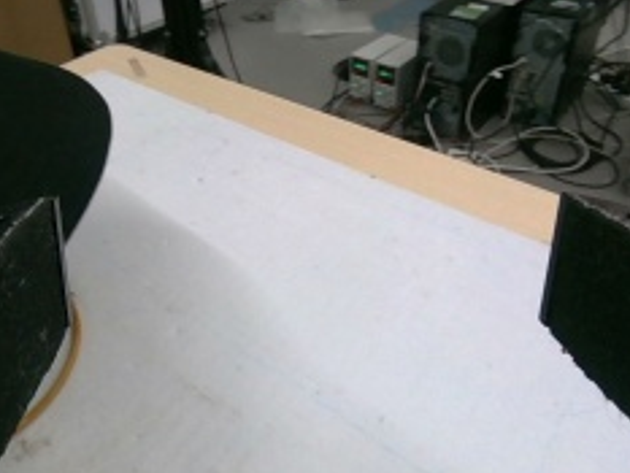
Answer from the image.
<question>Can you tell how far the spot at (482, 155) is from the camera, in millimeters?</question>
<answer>Looks like 1691 millimeters.</answer>
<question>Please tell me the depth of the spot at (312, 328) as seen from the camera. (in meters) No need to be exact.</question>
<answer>About 0.38 meters.</answer>
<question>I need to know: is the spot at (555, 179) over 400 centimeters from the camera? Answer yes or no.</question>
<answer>No.</answer>
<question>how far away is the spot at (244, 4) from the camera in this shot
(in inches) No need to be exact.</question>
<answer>About 109 inches.</answer>
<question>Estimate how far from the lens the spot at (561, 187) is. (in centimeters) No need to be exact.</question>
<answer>I'd say 159 centimeters.</answer>
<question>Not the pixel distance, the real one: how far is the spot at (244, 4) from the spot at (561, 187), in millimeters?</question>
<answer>They're about 1816 millimeters apart.</answer>
